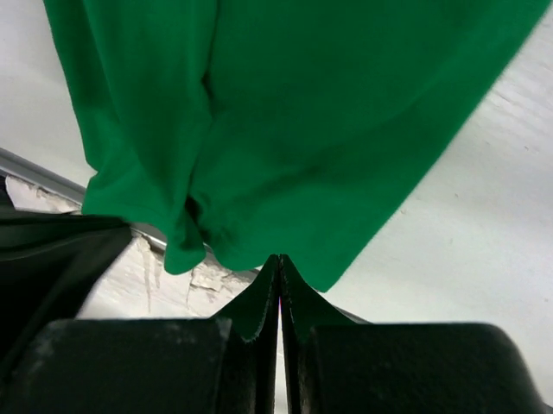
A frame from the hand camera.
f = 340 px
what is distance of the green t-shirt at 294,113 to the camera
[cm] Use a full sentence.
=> In this image, the depth of the green t-shirt at 294,113 is roughly 15.7 centimetres.
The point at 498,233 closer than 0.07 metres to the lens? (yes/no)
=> no
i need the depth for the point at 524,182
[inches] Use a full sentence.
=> Seen from the camera, the point at 524,182 lies at a depth of 6.1 inches.
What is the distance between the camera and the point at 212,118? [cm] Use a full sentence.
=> The camera sees the point at 212,118 at a depth of 16.9 centimetres.
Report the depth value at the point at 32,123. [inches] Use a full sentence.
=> The distance from the camera to the point at 32,123 is 9.1 inches.
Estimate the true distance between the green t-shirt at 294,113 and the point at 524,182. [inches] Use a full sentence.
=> The vector from the green t-shirt at 294,113 to the point at 524,182 has a length of 4.4 inches.
